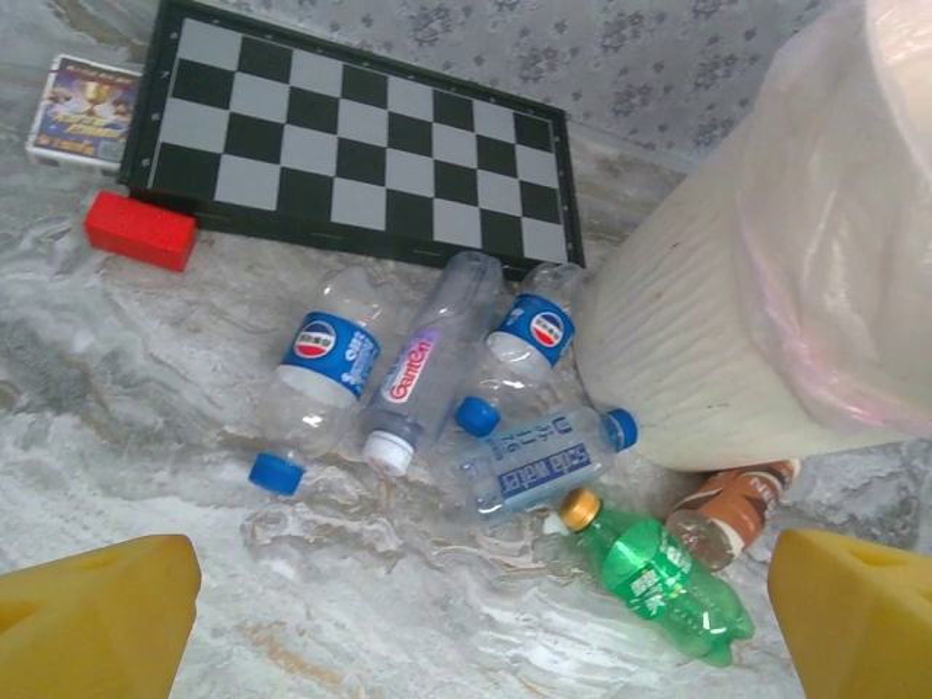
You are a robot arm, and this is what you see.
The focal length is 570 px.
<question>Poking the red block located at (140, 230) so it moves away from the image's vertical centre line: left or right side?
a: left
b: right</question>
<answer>b</answer>
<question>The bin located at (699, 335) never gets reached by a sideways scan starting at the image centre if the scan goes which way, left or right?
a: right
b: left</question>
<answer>b</answer>
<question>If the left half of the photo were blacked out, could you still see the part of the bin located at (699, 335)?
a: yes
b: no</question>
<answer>a</answer>
